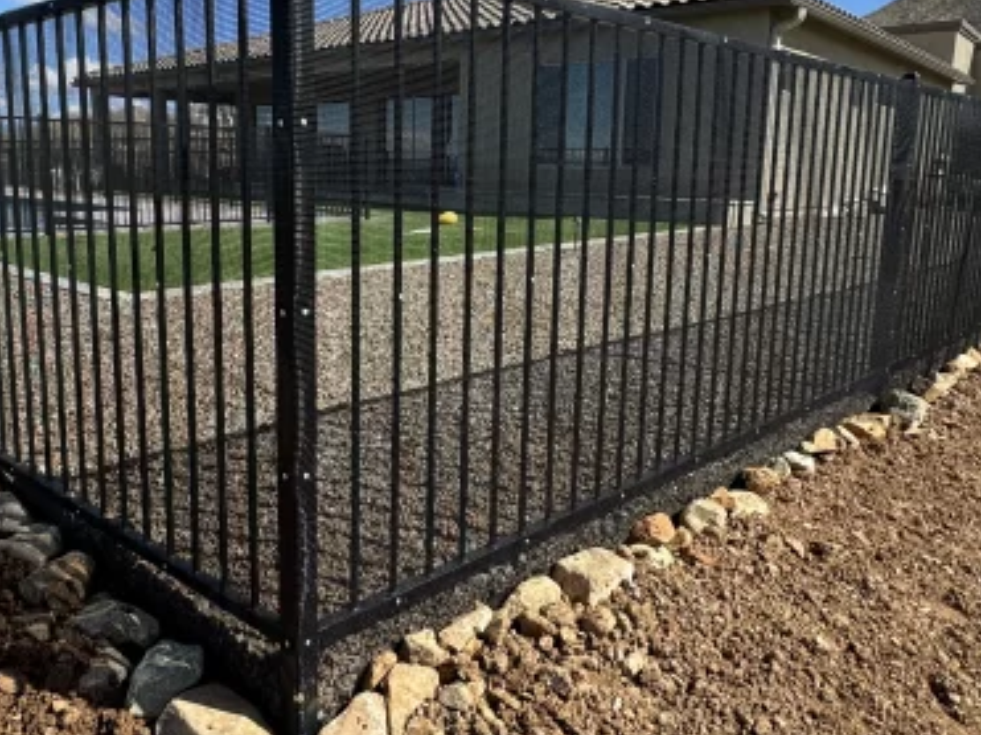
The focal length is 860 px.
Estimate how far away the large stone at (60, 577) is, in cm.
263.6
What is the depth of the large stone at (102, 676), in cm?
226.6
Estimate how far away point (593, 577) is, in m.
2.76
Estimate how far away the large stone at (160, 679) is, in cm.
225.6
